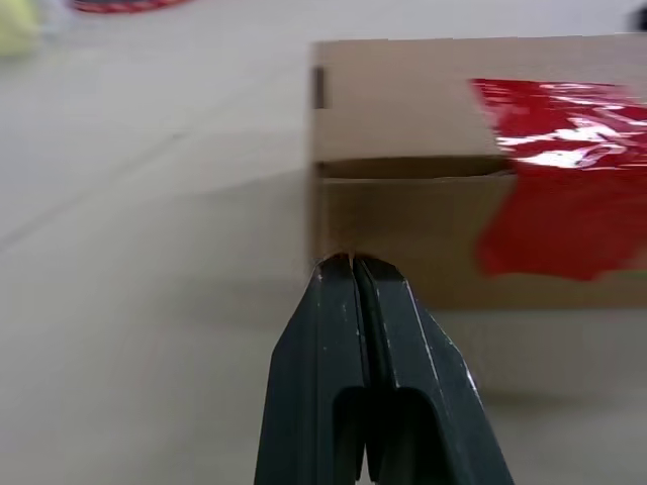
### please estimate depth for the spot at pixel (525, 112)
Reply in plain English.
The spot at pixel (525, 112) sits about 4.1 inches away.

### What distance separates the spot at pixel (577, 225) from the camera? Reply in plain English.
3.8 inches.

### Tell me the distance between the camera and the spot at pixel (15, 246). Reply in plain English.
Close to 7.0 inches.

